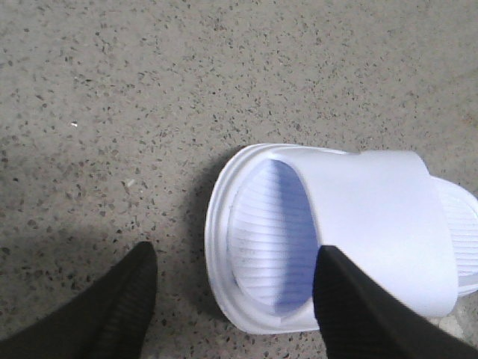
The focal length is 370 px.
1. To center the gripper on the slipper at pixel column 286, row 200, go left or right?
Right.
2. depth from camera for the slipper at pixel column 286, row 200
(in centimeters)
About 19.0 cm.
